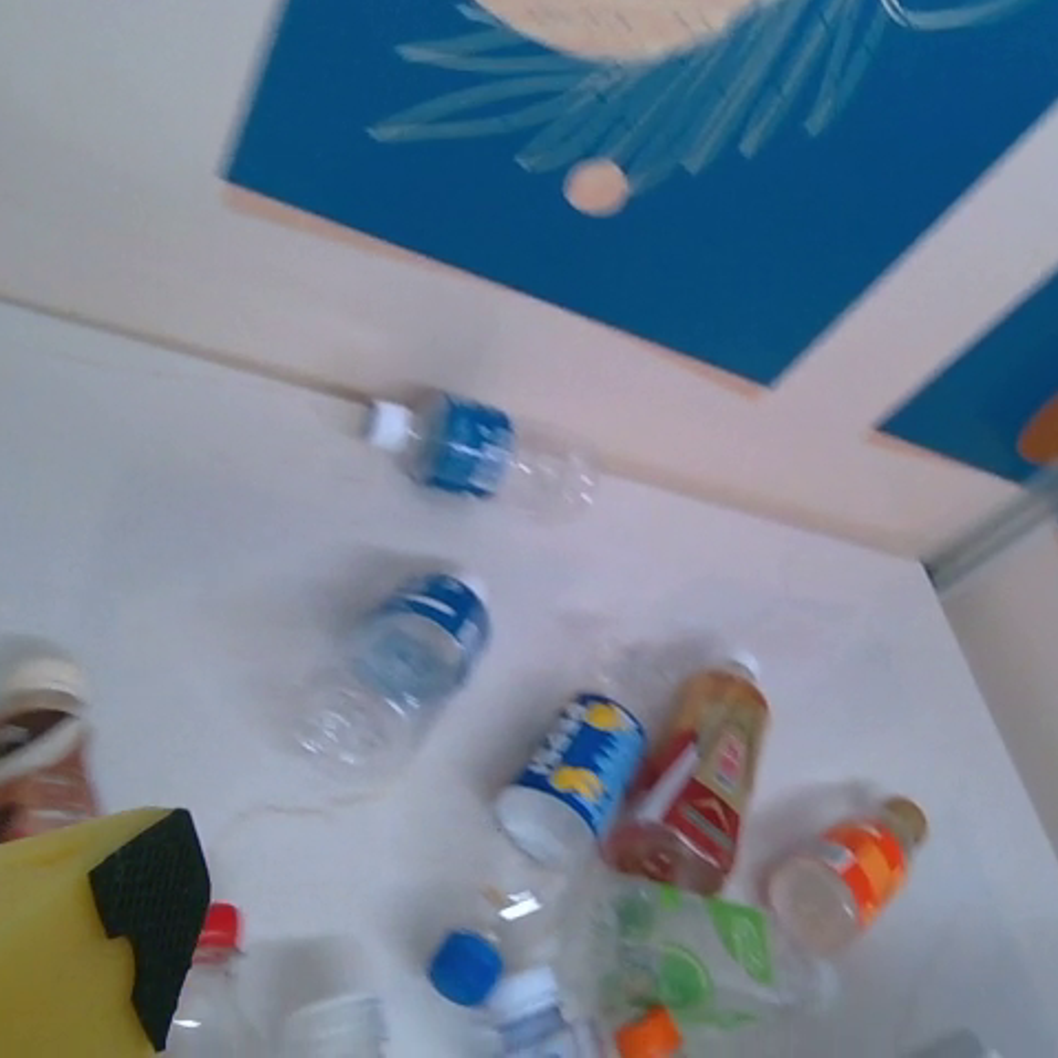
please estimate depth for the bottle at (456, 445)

Estimated at 21.8 in.

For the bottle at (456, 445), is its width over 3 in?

no

